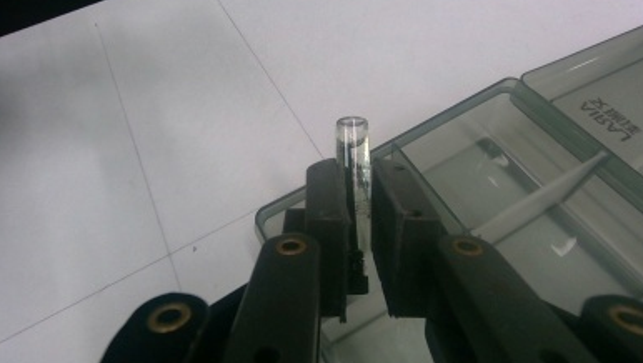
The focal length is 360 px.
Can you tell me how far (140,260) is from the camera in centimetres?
18.2

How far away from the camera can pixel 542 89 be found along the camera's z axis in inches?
7.22

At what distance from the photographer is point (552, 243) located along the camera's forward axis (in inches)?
6.35

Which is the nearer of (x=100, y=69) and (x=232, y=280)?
(x=232, y=280)

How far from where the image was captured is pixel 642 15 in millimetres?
224

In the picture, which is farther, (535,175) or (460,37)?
(460,37)

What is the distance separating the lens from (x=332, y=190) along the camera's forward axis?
86 mm

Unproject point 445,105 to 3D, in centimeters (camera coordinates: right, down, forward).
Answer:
(7.2, -4.4, 20.8)

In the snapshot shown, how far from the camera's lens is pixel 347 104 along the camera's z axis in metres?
0.22

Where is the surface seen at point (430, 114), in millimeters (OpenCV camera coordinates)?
(62, -39, 206)

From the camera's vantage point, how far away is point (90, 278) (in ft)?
0.59

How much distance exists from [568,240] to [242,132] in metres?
0.17

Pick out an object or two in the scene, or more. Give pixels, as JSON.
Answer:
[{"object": "small clear tube", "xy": [352, 152]}]

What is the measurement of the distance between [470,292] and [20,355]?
0.20m

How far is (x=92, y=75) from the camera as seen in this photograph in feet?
0.84

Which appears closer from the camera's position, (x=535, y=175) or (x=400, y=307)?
(x=400, y=307)

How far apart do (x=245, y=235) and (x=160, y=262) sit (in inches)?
1.73

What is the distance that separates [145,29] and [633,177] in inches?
12.24
